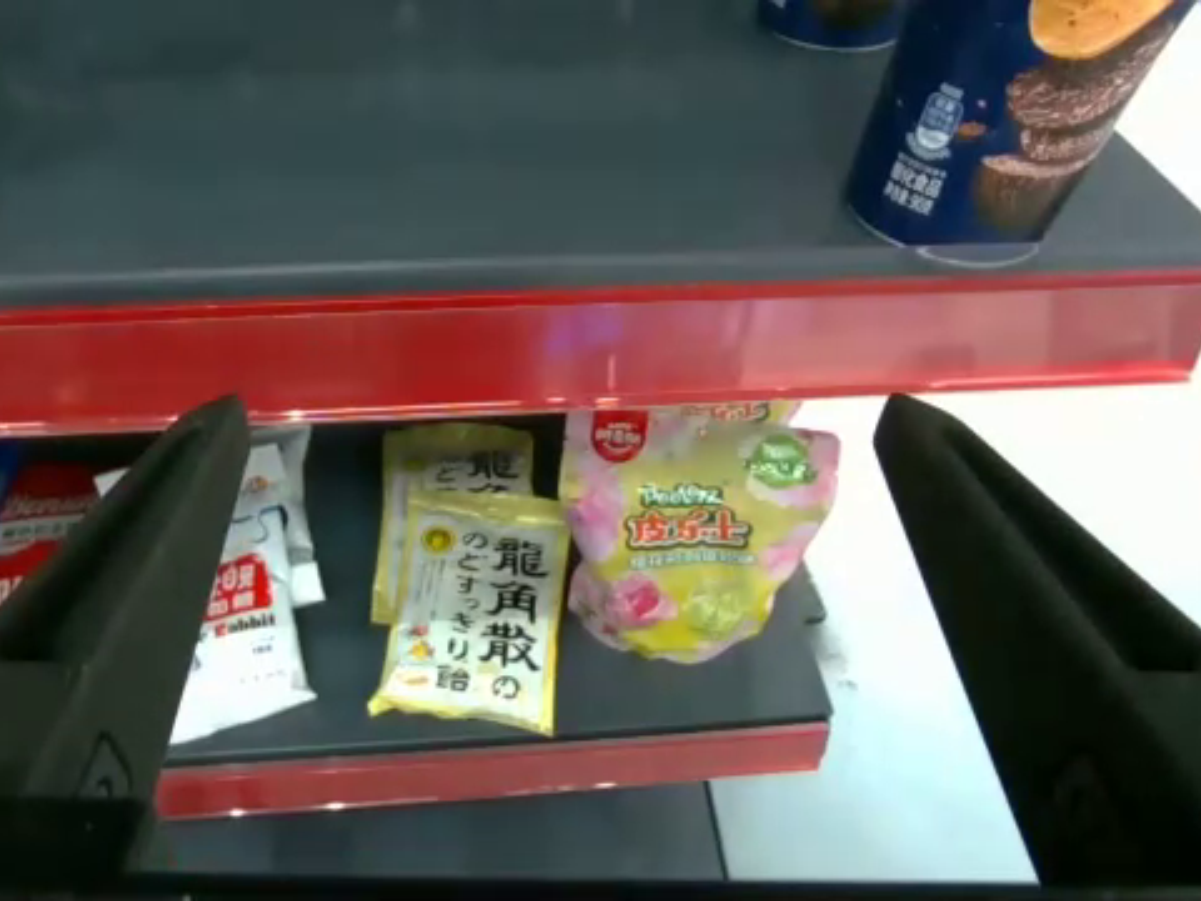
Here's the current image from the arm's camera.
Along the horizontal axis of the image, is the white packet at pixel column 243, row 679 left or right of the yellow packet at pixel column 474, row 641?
Left.

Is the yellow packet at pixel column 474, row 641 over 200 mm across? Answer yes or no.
No.

